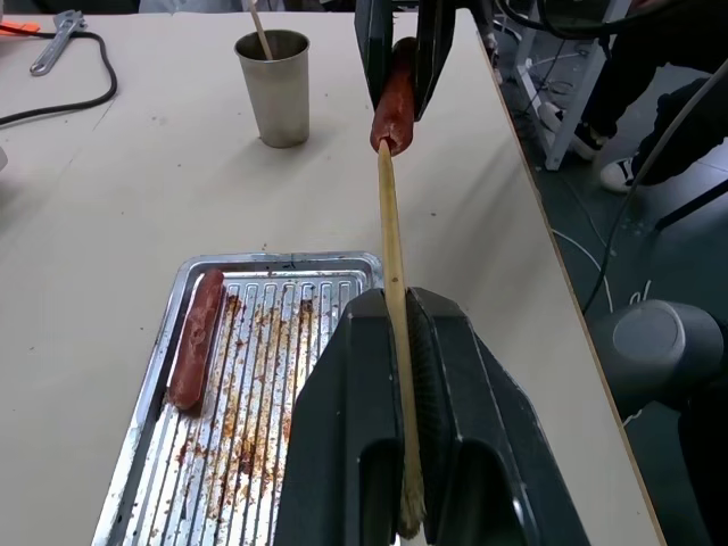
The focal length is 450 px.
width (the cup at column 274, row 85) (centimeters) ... 5.3
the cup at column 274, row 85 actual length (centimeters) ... 10.4
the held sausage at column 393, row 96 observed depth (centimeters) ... 14.9
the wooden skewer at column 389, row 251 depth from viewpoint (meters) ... 0.100
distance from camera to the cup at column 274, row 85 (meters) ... 0.381
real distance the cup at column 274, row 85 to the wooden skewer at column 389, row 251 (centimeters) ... 33.1
